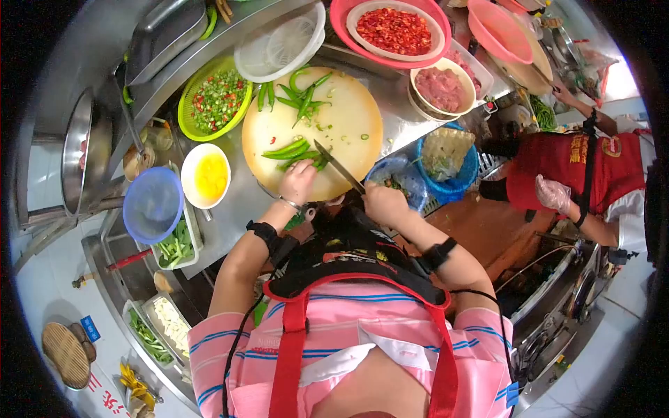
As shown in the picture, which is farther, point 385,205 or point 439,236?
point 385,205

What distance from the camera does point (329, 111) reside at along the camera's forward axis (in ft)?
1.652

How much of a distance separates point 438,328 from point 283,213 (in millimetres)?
358

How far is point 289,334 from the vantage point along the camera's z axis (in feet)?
0.647

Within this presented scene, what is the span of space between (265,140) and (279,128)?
0.157ft

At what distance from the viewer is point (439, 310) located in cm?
20.8

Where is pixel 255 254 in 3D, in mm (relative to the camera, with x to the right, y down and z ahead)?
(-148, 77, 371)

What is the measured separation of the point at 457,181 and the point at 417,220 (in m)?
0.820

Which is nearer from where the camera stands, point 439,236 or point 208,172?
point 439,236

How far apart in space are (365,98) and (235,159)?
39.1cm

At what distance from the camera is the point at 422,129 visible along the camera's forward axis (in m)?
0.530

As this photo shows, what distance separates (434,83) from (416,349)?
54.5cm

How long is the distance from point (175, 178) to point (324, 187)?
16.54 inches

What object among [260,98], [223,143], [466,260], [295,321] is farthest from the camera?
[223,143]

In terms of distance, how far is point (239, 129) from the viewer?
52.9 cm

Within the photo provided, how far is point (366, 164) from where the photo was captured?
20.18 inches

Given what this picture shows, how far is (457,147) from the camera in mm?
956

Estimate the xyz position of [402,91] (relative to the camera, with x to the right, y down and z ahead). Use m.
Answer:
(0.182, -0.330, 0.497)

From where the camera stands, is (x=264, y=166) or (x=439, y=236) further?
(x=264, y=166)

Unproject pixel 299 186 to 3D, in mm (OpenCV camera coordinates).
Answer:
(-77, -55, 447)

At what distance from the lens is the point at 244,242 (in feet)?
1.230

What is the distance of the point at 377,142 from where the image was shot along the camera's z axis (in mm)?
505

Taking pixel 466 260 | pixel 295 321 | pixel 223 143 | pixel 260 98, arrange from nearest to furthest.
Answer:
pixel 295 321 → pixel 466 260 → pixel 260 98 → pixel 223 143
